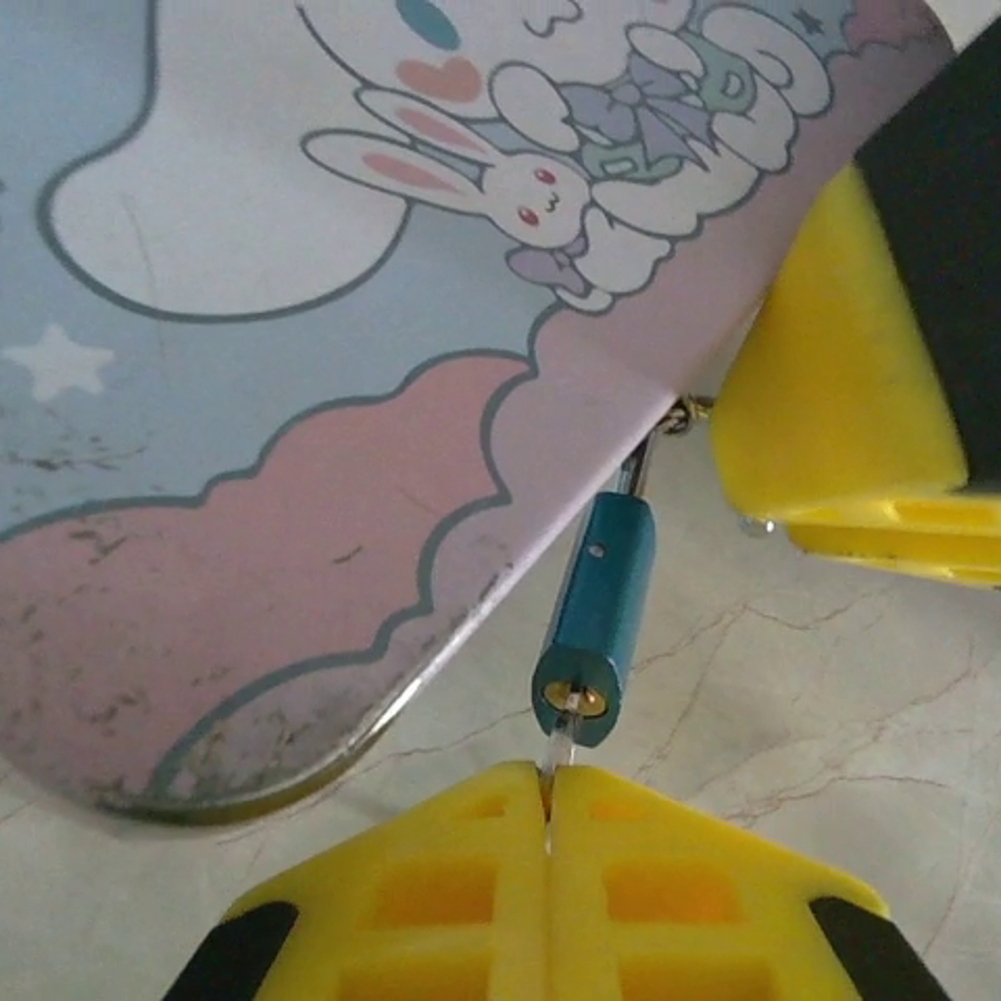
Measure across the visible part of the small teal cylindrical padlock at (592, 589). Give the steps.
Actual size ≈ 1.1 cm
Opposite edges: (563, 582), (646, 602)
Size in pixels = √((646 - 563)² + (602 - 582)²) = 85 px
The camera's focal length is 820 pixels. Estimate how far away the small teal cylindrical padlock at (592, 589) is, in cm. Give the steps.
Distance = focal length · actual size / size in pixels = 820 · 1.1 / 85 = 10.6 cm
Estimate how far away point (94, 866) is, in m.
0.105
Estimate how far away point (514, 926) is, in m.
0.061
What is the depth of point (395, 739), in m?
0.127
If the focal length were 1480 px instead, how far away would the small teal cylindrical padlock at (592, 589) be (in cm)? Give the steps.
Distance = focal length · actual size / size in pixels = 1480 · 1.1 / 85 = 19.2 cm
